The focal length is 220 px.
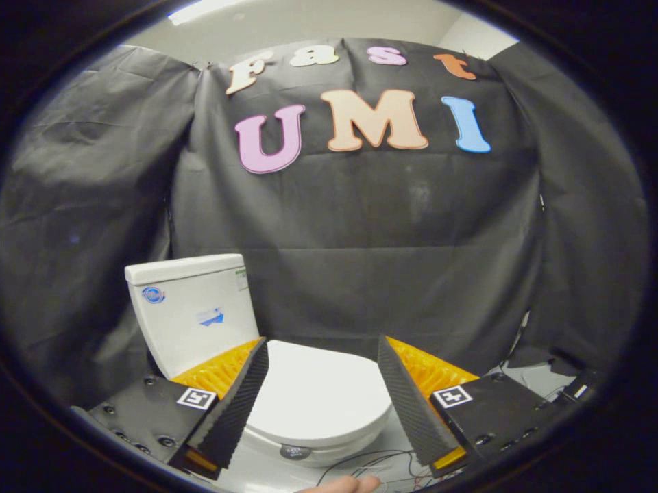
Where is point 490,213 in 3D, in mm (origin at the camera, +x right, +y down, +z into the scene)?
(578, -144, 647)

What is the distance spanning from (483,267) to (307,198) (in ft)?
2.240

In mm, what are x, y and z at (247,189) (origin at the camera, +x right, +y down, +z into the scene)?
(-307, -249, 782)

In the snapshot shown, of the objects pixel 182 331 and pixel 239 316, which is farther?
pixel 239 316

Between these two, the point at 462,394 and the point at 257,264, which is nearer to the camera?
the point at 462,394

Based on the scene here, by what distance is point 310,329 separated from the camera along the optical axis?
767 mm

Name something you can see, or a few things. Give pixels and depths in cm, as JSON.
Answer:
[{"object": "white tank", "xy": [192, 311], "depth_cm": 44.3}]

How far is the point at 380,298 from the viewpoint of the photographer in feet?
2.363

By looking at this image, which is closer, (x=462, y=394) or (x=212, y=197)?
(x=462, y=394)

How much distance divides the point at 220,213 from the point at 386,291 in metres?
0.700

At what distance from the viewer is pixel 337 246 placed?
2.425 feet

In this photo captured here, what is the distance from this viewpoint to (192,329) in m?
0.429

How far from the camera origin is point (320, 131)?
68.4cm

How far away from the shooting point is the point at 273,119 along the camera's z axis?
72.2 cm

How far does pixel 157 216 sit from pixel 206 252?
0.284 meters

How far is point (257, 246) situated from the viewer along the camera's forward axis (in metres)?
0.786

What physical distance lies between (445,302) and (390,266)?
9.97 inches

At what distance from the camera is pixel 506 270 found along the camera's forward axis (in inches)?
25.01
